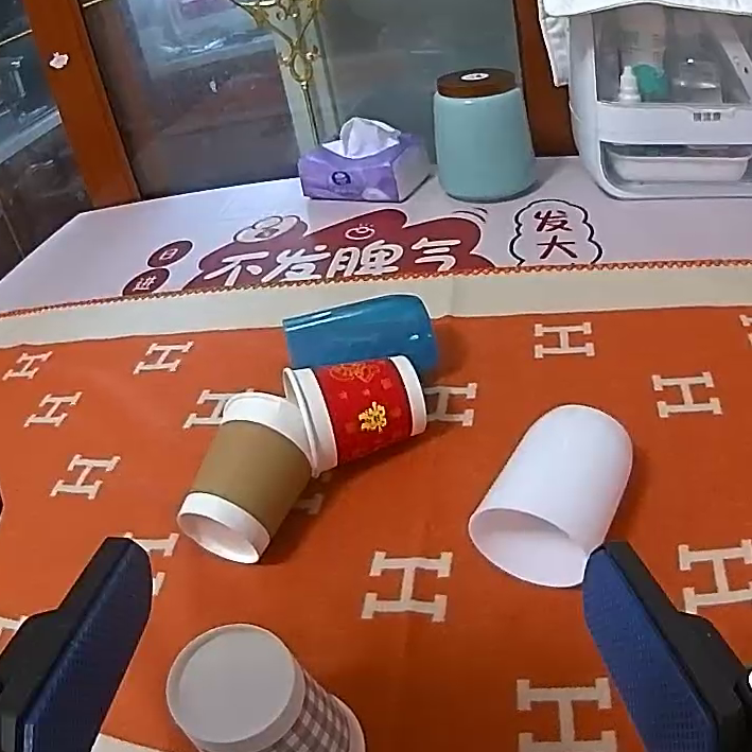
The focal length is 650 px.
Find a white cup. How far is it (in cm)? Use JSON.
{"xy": [553, 500], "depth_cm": 30.6}
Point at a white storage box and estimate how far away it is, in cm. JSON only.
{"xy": [670, 25], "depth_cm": 55.3}
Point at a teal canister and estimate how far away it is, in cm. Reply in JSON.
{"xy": [483, 136], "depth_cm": 66.7}
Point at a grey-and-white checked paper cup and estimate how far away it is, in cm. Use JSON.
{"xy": [282, 744], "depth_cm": 21.8}
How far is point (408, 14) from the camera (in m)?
0.766
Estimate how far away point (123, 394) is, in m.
0.546
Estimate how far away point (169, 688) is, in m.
0.233
